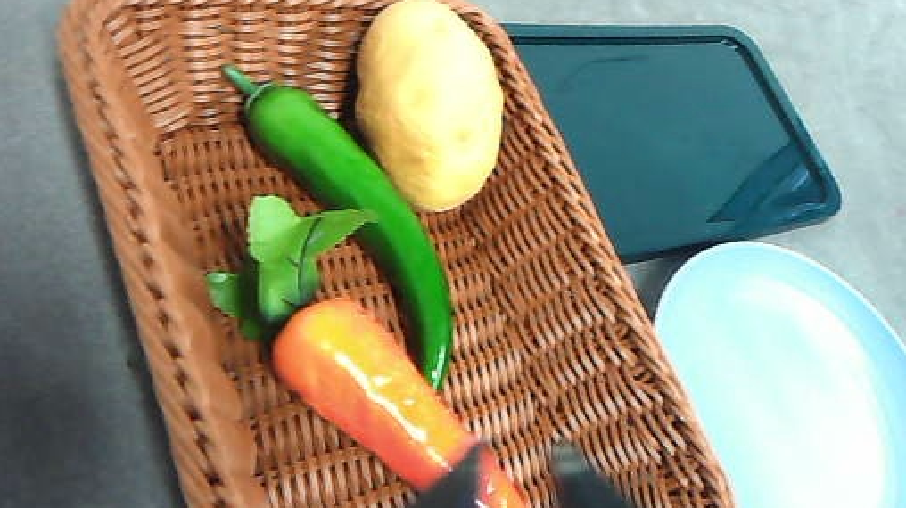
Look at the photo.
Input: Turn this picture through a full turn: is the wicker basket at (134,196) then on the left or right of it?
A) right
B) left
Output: B
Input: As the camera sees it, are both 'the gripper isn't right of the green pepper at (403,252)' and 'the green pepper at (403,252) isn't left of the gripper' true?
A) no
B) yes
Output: A
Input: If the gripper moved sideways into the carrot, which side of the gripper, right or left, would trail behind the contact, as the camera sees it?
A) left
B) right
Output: B
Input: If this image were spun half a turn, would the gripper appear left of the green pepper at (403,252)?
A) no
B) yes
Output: B
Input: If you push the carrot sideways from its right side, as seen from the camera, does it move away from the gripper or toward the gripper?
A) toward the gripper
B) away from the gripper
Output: B
